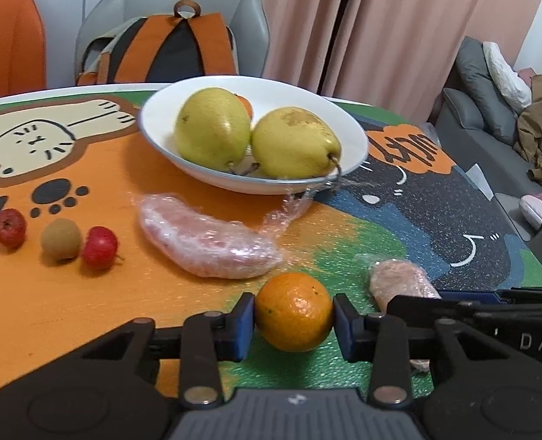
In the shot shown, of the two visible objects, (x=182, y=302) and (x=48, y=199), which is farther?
(x=48, y=199)

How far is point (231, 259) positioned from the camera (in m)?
0.18

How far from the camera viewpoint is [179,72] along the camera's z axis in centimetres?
57.9

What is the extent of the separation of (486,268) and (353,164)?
15.7 cm

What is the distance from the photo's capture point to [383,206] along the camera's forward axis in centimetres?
28.1

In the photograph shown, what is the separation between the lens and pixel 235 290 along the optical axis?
190 millimetres

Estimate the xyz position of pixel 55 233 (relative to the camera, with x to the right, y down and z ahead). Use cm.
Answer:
(-13.4, 0.8, 16.8)

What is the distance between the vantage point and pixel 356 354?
0.10 m

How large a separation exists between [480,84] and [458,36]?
329 mm

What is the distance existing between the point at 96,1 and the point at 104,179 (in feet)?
2.84

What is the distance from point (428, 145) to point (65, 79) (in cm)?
102.6

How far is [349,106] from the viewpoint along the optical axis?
1.490 ft

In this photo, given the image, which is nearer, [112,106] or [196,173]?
[196,173]

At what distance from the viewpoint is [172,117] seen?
10.99 inches

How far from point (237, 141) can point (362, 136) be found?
125mm

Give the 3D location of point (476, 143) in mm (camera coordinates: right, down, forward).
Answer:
(1133, -436, 1499)

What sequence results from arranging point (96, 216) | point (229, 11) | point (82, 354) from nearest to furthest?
point (82, 354) < point (96, 216) < point (229, 11)

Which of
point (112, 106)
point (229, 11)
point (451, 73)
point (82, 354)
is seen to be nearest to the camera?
point (82, 354)

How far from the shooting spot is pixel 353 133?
11.68 inches

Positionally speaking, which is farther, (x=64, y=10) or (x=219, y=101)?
(x=64, y=10)

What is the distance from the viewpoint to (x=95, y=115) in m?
0.32

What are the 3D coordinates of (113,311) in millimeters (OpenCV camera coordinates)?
(-90, 51, 162)

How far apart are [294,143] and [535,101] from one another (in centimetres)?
209.4
